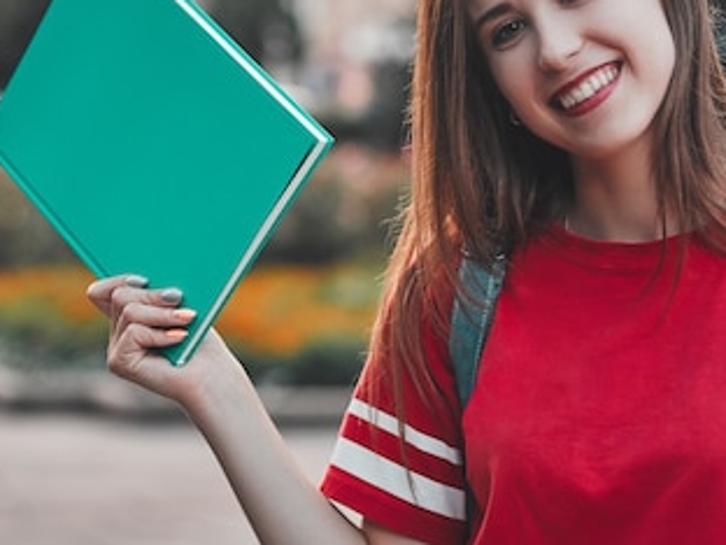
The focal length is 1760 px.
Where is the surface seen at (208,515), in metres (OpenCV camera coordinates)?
(-0.60, 0.93, 6.77)

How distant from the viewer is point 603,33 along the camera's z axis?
1.67 meters

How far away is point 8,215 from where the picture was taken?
52.4 ft

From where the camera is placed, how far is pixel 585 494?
1.60 m

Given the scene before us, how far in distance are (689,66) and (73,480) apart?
604cm

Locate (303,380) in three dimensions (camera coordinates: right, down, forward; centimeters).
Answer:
(-33, 60, 981)

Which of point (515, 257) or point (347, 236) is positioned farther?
point (347, 236)

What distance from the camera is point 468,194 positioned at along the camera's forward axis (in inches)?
70.8

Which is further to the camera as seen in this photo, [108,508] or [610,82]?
[108,508]

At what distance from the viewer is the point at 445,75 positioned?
5.92ft

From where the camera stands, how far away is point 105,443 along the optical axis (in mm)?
8416

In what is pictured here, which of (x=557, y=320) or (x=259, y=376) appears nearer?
(x=557, y=320)

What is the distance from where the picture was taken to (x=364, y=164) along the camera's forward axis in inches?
724

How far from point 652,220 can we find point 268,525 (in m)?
0.49

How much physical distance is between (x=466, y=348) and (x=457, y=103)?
27 centimetres

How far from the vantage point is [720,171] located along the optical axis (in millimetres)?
1720

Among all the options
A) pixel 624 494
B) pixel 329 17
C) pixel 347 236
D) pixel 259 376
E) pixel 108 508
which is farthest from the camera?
pixel 329 17

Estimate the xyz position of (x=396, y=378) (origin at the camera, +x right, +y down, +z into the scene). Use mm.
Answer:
(33, 104, 1736)

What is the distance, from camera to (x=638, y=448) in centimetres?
160

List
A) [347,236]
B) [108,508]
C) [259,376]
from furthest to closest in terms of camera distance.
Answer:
1. [347,236]
2. [259,376]
3. [108,508]

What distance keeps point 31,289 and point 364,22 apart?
60.7 meters

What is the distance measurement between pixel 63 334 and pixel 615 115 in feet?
30.1

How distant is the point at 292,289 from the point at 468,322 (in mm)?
10649
